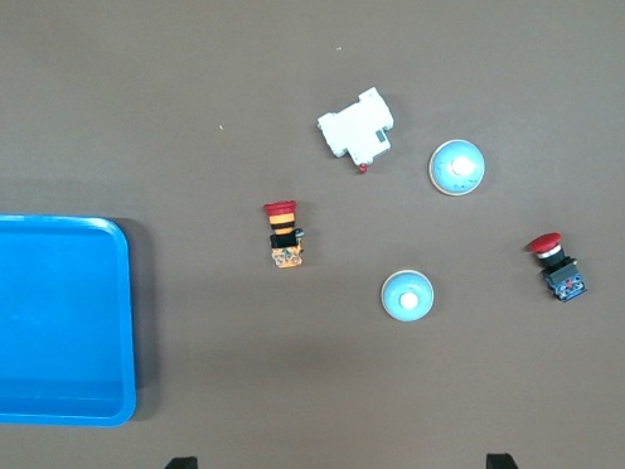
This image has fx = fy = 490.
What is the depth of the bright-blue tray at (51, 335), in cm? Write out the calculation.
True size ≈ 26.2 cm
Edges: (52, 216), (52, 424)
Apparent size = 424 − 216 = 208 px
Distance = focal length × true size ÷ apparent size = 490 × 26.2 ÷ 208 = 61.7 cm
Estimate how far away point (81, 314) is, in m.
0.617
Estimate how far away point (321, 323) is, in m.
0.616
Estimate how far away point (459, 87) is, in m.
0.567
